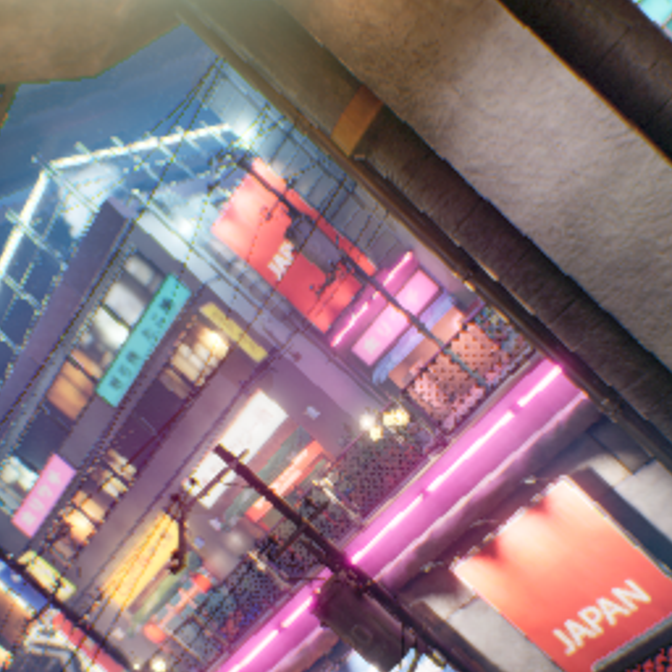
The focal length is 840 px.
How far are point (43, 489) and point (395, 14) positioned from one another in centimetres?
2781

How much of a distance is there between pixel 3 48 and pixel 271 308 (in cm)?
2065

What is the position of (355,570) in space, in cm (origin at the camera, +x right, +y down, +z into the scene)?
(33, 380, 1291)

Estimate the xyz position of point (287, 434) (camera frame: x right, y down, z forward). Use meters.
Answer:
(-1.59, 3.53, 28.34)

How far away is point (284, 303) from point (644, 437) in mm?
18998

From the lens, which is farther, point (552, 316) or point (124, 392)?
point (124, 392)

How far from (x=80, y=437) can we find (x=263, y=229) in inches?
423

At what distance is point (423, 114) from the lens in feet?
31.8

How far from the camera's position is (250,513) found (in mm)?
29876

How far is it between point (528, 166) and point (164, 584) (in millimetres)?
27053

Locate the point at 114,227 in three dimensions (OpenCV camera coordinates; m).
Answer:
(-7.02, -3.20, 27.91)

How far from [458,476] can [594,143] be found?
6.82 metres

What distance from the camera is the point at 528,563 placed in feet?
43.2

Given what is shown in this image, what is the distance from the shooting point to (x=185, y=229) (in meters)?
28.6

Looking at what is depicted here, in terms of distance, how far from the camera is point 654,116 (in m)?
9.20

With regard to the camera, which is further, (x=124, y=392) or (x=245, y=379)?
(x=124, y=392)

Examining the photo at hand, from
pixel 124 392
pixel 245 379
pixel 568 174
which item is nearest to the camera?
pixel 568 174

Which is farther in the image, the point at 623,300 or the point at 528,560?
the point at 528,560

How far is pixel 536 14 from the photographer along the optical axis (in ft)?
30.7

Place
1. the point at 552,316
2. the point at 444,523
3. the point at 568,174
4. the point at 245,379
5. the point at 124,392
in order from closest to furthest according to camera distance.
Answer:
1. the point at 568,174
2. the point at 552,316
3. the point at 444,523
4. the point at 245,379
5. the point at 124,392

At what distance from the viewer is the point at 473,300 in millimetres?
26244

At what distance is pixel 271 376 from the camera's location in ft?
90.3

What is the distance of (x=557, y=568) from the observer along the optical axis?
13000mm
